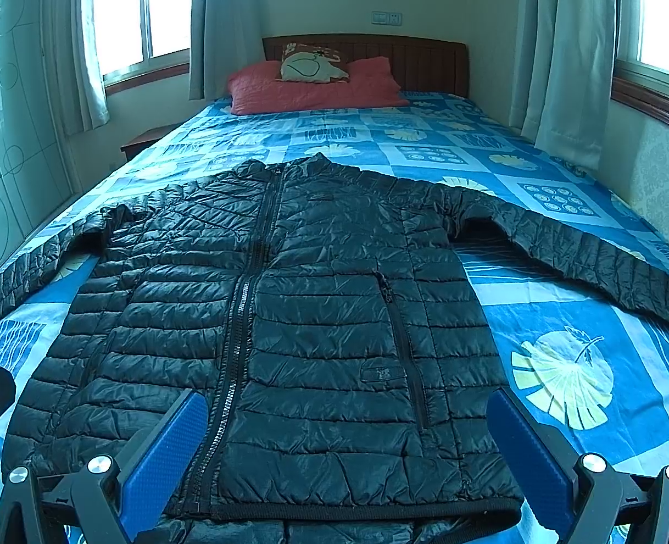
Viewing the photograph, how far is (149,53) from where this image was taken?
1670 millimetres

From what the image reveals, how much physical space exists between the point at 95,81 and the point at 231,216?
2079 mm

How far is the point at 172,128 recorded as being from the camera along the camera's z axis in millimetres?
1732

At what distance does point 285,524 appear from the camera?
0.568 ft

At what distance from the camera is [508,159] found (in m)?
0.824

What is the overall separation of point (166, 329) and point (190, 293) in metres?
0.058

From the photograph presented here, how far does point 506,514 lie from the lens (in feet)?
0.567

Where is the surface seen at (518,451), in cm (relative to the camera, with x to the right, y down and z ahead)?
(5.5, 5.3, 7.9)

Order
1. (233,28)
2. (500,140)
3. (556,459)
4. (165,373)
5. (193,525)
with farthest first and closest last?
(233,28) → (500,140) → (165,373) → (193,525) → (556,459)

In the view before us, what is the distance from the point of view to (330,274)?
0.401 metres

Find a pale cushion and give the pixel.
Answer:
(311, 64)

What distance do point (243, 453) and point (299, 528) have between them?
71mm

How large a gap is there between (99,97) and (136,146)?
58.9 cm

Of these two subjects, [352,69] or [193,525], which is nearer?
[193,525]

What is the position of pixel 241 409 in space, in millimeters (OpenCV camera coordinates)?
(-78, 111, 255)

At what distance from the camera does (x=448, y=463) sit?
20.8 cm

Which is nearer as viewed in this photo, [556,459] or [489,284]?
[556,459]

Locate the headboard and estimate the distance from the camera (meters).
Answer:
(403, 56), 1.599 meters

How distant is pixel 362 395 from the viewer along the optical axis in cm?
27.2
